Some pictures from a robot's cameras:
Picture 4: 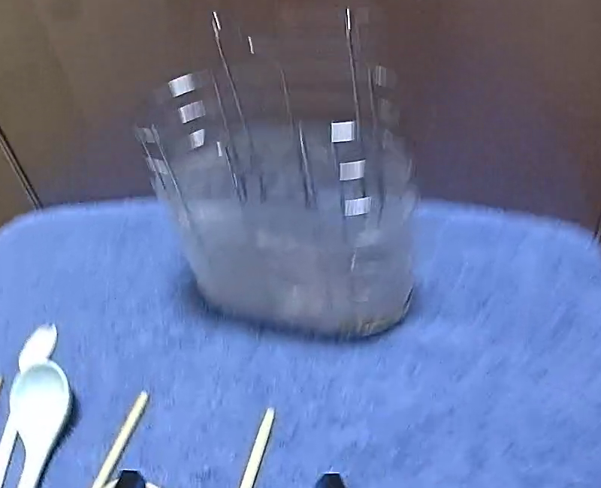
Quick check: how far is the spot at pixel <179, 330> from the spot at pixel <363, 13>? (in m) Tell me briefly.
The distance is about 0.256 metres.

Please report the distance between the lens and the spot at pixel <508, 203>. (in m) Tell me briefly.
Its depth is about 0.360 metres.

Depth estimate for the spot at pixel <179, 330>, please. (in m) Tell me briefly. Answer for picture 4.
Its depth is about 0.305 metres.

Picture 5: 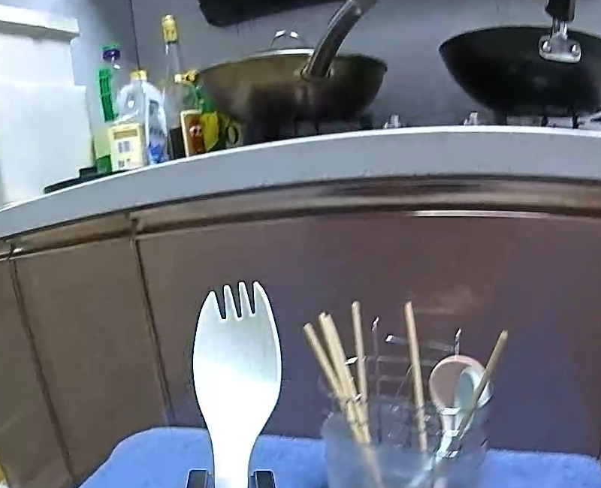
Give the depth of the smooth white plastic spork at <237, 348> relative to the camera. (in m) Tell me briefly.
I'd estimate 0.140 metres.

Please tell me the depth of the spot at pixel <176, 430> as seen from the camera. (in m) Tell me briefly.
0.557 metres or so.

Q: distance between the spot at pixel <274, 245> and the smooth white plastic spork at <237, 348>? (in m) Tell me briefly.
~0.357 metres

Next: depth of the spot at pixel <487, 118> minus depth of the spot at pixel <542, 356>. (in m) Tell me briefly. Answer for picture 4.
By about 0.063 metres.

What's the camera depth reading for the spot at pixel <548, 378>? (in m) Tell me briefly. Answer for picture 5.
Roughly 0.426 metres.

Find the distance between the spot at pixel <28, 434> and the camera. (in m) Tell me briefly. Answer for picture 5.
Roughly 0.705 metres from the viewpoint.

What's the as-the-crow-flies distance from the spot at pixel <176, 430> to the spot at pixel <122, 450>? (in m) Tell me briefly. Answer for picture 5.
About 0.079 metres apart.

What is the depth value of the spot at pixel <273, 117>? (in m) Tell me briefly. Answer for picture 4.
0.361 metres from the camera.

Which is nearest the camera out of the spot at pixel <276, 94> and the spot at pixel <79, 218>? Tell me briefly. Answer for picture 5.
That's the spot at pixel <79, 218>.

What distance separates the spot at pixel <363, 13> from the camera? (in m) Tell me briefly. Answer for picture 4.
It's about 0.291 metres away.

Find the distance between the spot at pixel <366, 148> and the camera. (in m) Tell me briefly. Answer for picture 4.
Estimated at 0.227 metres.

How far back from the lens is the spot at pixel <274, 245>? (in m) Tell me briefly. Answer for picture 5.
Approximately 0.495 metres.

